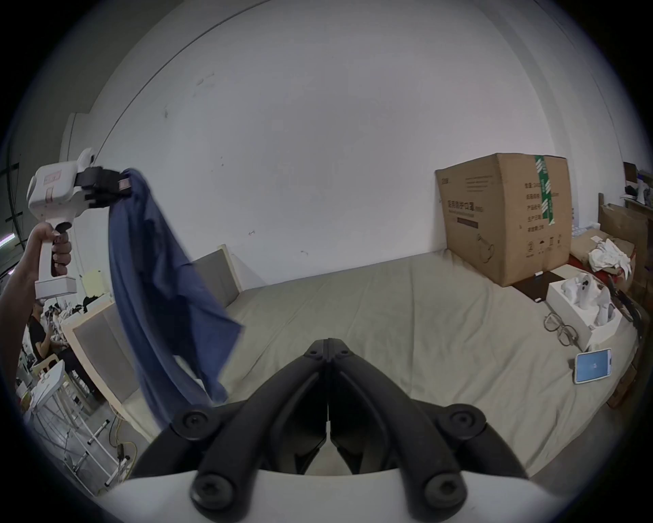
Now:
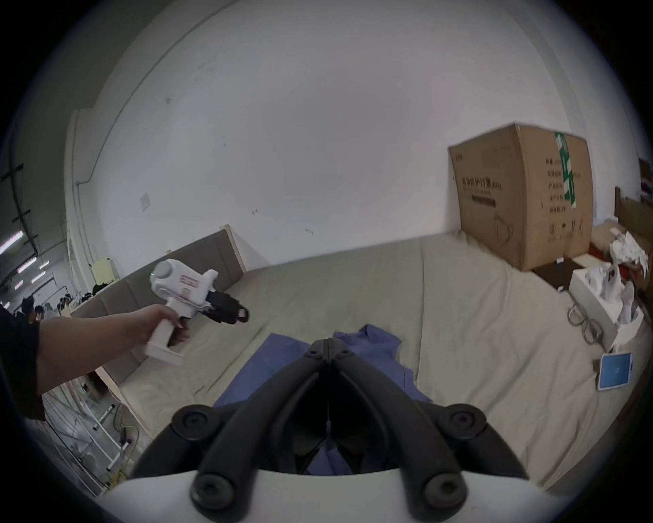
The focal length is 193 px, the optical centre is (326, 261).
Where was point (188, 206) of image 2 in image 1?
[184, 224]
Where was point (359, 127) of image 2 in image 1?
[352, 153]
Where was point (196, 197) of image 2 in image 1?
[192, 215]
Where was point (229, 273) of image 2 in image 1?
[226, 293]
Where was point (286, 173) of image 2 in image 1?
[282, 197]
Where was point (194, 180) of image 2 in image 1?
[191, 198]
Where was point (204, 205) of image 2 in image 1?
[200, 224]
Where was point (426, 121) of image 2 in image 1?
[414, 147]
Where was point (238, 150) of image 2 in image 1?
[236, 171]
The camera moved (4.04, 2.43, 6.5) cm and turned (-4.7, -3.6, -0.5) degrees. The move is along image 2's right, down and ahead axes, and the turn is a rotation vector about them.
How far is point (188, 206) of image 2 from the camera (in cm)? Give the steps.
In image 1: (184, 224)
Lens distortion: too large to triangulate
Estimated depth ~ 131.1 cm
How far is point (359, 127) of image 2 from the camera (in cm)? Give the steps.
In image 1: (352, 153)
Lens distortion: too large to triangulate
Estimated depth ~ 89.3 cm
